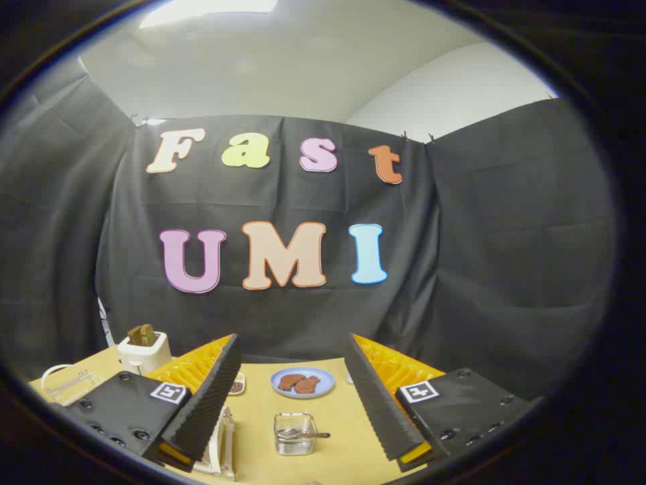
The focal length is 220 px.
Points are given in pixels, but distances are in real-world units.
distance between the spot at pixel column 204, row 186 and the spot at pixel column 350, row 288 = 820mm
depth to the spot at pixel column 202, row 105 = 1521mm
estimated 3D distance, the spot at pixel column 428, row 226 to the spot at pixel column 336, row 170 = 588mm
the spot at pixel column 428, row 226 camera distance = 1096mm
estimated depth of the spot at pixel column 367, row 100 = 1911mm
how much farther the spot at pixel column 336, row 170 is than the spot at pixel column 204, row 186 = 184mm
line length the spot at pixel column 367, row 100 to the spot at pixel column 296, row 391 = 2752mm
the spot at pixel column 350, row 288 depth value = 925mm
